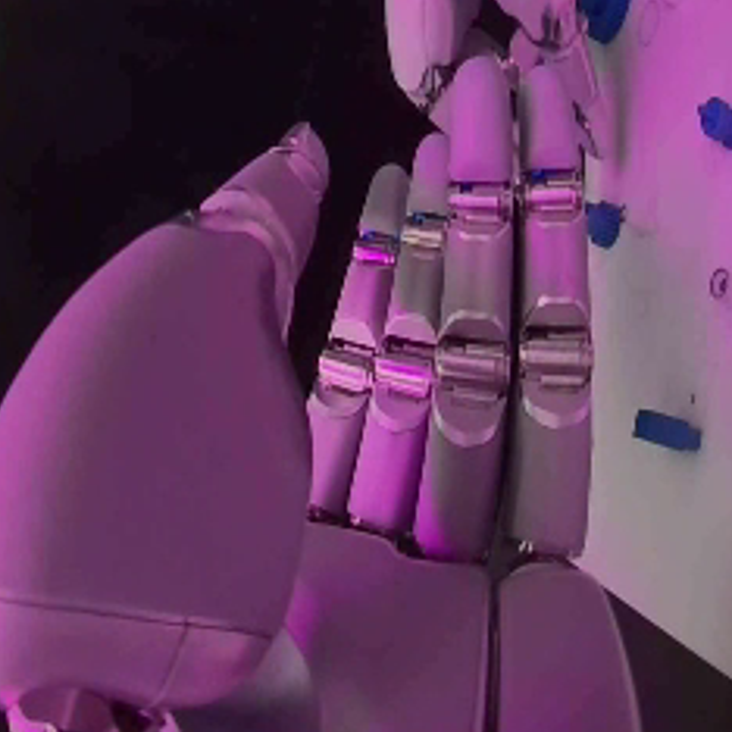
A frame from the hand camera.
Distance between the surface at column 167, row 23 and the surface at column 10, row 326 please
Approx. 20.8 inches
Estimate the distance between the camera and the surface at column 57, row 139.
Approx. 22.2 inches
Along the viewing direction, how far away is the surface at column 320, row 98?
Approx. 23.4 inches
